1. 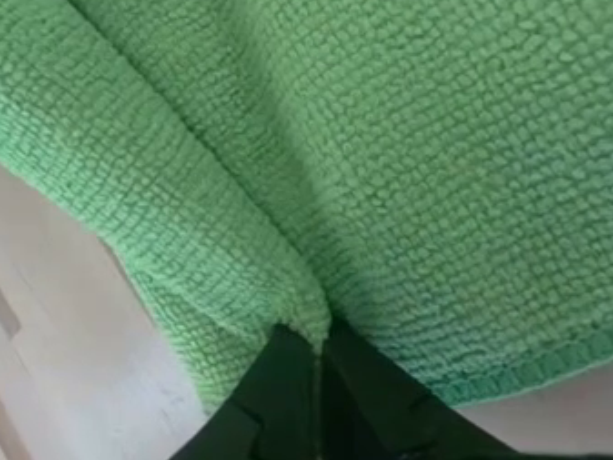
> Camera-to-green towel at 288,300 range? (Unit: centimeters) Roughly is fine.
11 centimetres
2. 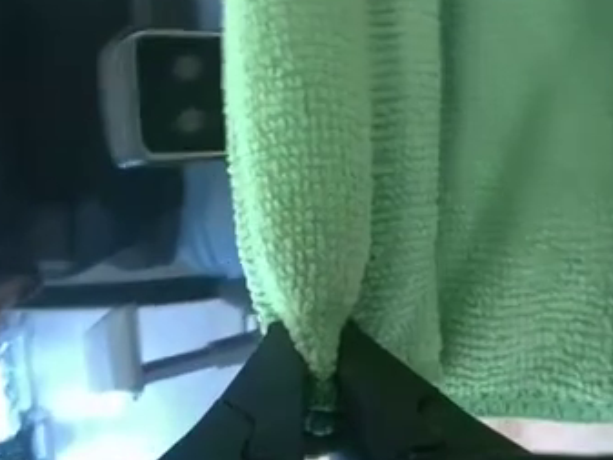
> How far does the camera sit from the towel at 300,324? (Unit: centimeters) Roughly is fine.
10 centimetres
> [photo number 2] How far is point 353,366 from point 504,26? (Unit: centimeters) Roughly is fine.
8 centimetres
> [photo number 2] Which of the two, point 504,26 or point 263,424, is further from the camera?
point 504,26
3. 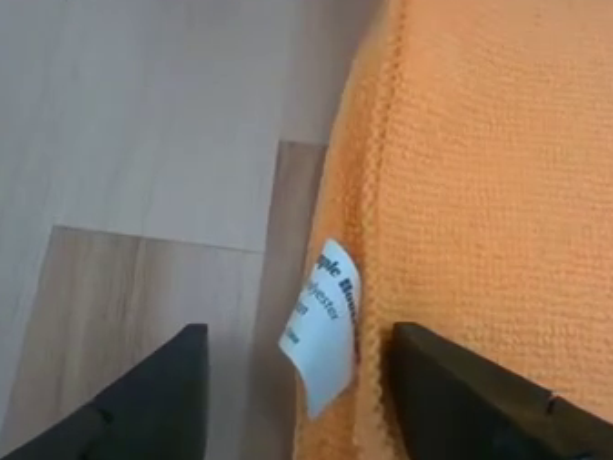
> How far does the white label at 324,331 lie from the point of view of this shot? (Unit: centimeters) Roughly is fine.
10 centimetres
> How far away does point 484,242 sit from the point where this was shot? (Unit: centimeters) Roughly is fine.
11 centimetres
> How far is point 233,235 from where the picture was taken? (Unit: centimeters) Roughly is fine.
11 centimetres
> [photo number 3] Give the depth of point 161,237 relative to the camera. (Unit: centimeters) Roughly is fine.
11 centimetres
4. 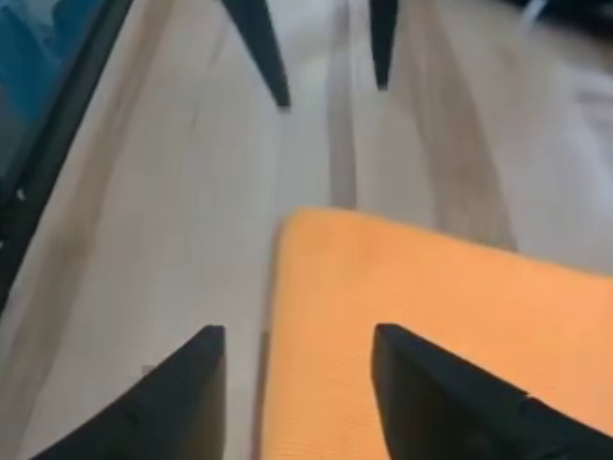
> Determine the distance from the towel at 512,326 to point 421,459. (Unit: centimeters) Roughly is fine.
22 centimetres
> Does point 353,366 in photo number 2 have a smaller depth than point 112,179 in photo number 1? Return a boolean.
true
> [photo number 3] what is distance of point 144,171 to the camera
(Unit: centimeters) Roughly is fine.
11 centimetres
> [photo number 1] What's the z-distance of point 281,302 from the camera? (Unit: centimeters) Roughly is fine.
11 centimetres
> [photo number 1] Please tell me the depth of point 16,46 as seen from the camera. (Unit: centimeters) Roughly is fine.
11 centimetres
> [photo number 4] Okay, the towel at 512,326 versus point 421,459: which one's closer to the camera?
point 421,459
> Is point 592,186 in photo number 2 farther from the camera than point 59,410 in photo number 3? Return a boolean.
true
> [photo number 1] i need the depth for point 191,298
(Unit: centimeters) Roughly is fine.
12 centimetres
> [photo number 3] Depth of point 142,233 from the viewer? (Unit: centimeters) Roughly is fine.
11 centimetres
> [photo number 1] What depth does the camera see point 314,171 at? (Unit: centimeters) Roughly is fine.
11 centimetres
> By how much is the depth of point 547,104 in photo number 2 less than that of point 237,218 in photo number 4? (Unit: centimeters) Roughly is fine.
15 centimetres
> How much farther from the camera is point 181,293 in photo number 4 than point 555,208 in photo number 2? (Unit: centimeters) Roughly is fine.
12 centimetres
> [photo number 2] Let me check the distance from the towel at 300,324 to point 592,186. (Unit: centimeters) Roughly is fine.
6 centimetres
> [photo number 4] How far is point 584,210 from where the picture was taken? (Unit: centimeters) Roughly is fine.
38 centimetres
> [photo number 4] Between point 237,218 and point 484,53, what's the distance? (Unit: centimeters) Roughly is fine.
29 centimetres
